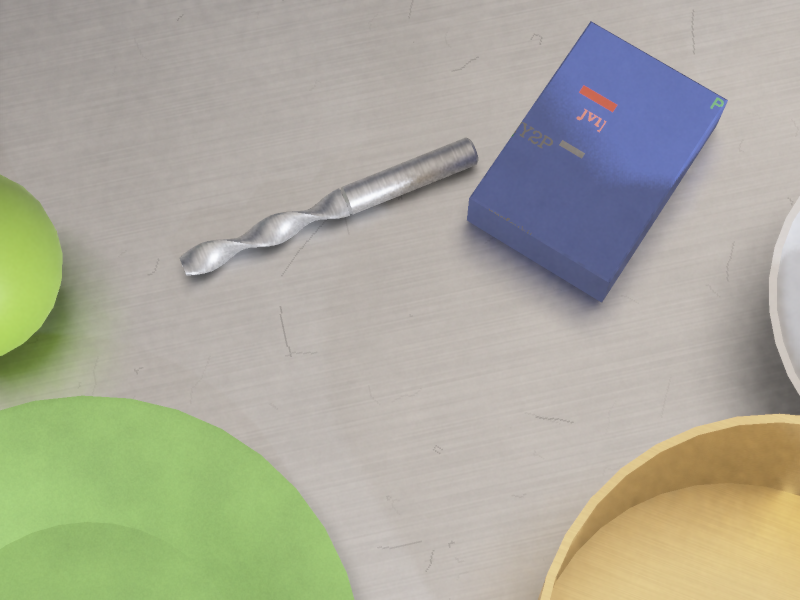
**Question:** How far away from the viewer does the point at (625, 235) sit (m)?
**Answer:** ~0.661 m

**Question:** Depth to the box near (595, 160), please. Use m.
**Answer:** ~0.670 m

**Question:** Distance, the point at (625, 235) to the box near (595, 160) (m)?
**Answer:** ~0.034 m

